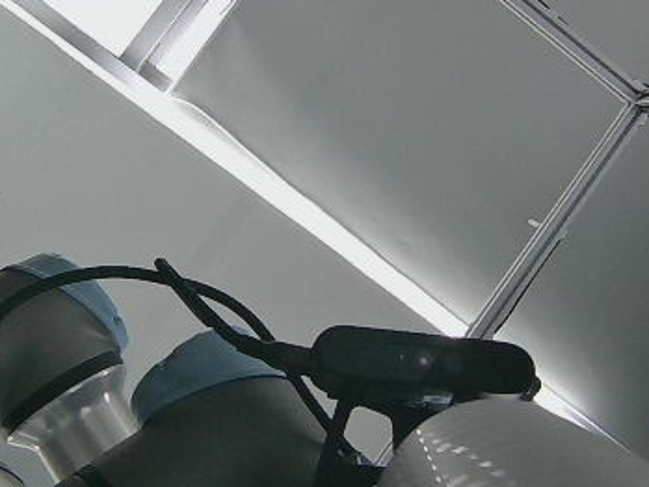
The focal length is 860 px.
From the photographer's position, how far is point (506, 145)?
2.624m

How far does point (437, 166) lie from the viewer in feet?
8.552

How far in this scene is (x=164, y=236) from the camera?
2478 mm

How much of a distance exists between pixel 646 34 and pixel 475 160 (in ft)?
2.282

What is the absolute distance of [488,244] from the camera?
8.721ft

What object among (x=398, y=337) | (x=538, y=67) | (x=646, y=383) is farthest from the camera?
(x=646, y=383)

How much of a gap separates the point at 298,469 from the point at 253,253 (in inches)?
83.51

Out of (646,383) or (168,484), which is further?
(646,383)

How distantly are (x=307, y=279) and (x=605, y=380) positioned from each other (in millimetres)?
1027

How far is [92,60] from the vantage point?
2.462 meters

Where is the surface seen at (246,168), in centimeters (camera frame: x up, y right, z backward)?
(22.0, -22.8, -251.3)

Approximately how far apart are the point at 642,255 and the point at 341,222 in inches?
38.41

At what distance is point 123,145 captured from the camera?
2.435m

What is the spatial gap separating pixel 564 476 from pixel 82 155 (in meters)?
2.394

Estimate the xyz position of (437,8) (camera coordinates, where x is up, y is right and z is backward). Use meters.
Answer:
(0.705, 0.340, -2.551)

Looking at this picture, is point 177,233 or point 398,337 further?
point 177,233

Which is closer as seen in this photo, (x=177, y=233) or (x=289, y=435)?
(x=289, y=435)

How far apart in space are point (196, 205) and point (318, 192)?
1.209 feet

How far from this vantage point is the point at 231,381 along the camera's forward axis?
0.425 meters

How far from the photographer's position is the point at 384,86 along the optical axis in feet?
8.402

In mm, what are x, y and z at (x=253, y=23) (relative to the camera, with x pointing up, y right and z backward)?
(650, -208, -2511)

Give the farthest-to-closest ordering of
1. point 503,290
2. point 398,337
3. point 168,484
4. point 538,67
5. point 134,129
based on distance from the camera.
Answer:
1. point 538,67
2. point 134,129
3. point 503,290
4. point 168,484
5. point 398,337

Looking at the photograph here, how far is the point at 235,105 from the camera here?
252.6 centimetres
